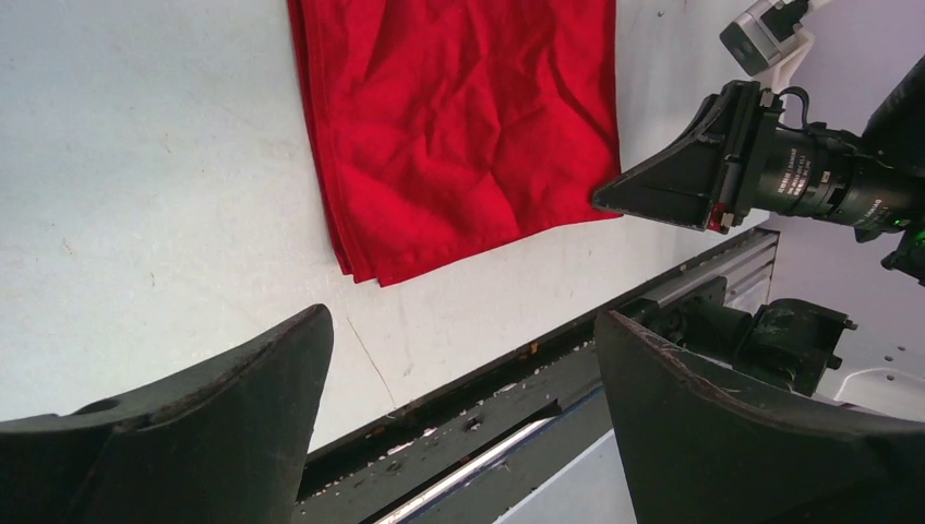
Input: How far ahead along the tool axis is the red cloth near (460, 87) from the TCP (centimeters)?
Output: 17.8 cm ahead.
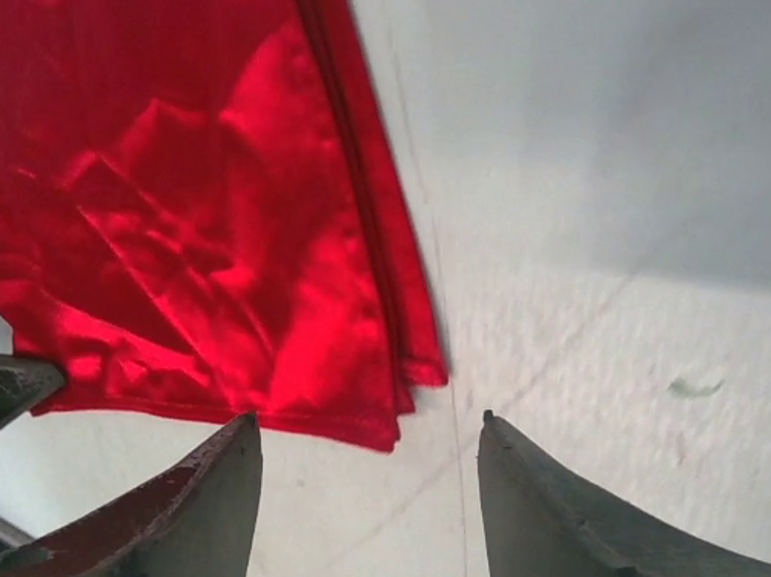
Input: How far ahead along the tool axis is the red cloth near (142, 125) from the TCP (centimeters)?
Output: 12.4 cm ahead.
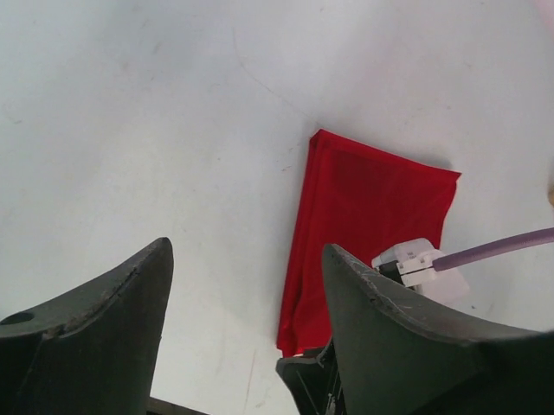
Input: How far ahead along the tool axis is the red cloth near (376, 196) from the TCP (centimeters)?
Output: 20.0 cm ahead.
